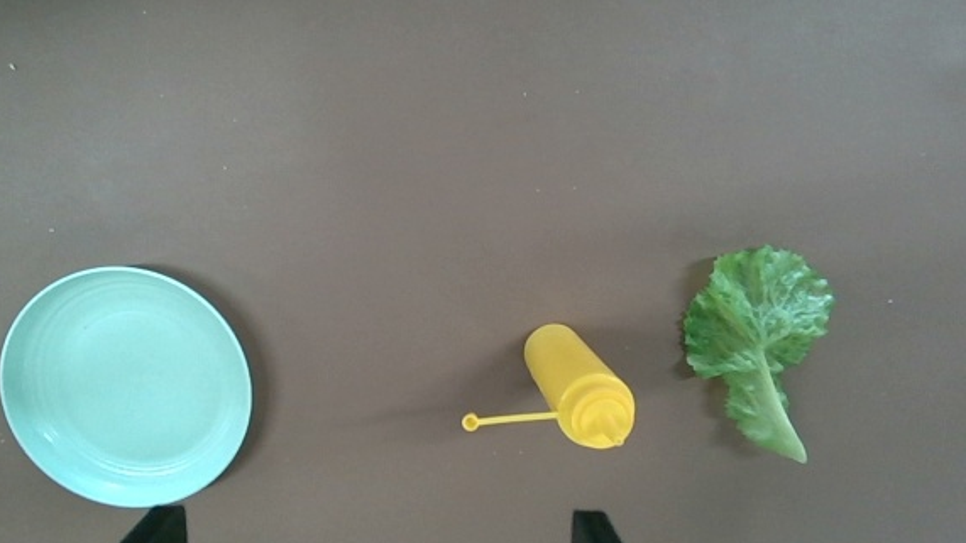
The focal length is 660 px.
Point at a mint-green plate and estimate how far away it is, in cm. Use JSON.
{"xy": [126, 381], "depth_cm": 53.3}
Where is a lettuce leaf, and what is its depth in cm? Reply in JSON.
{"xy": [753, 322], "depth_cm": 51.0}
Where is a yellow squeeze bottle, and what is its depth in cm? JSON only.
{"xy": [591, 403], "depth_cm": 38.9}
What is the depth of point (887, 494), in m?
0.561
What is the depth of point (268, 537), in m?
0.564
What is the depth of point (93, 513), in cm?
56.0
